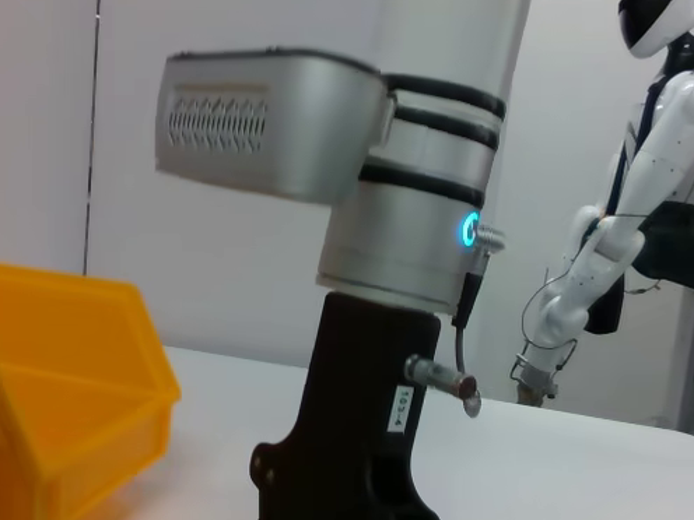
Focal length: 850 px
(1) i need the depth for the trash can at (34, 385)
Measure in cm. Leave out the unit.
Solution: 50.7
(2) In this picture, how far from the camera is the spot at (170, 385) (cm)? Leave out the unit.
Solution: 49.7
(3) Are the camera and the spot at (591, 132) separated by more than 500 centimeters? Reply YES or NO.
Solution: NO.
(4) distance from camera to the spot at (18, 66) (cm)? Leave out the unit.
Solution: 72.7
